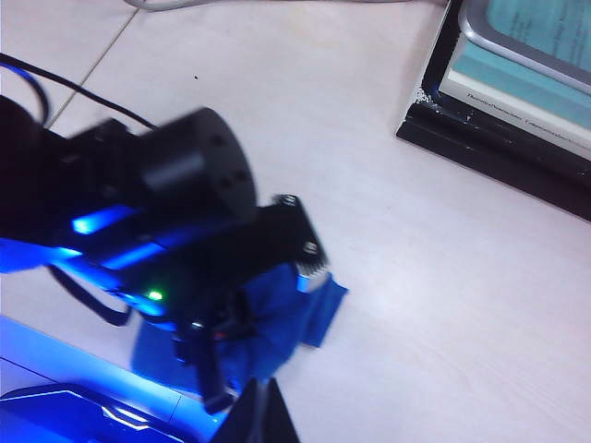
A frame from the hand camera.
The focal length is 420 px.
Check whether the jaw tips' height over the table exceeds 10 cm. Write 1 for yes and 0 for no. 1.
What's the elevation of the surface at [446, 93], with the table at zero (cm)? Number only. 5
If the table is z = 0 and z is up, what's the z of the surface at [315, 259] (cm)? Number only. 13
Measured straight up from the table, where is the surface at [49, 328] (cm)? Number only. 0
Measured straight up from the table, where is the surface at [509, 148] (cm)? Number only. 4
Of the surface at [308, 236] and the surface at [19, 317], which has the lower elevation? surface at [19, 317]
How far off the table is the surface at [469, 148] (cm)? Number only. 3
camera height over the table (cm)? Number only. 39
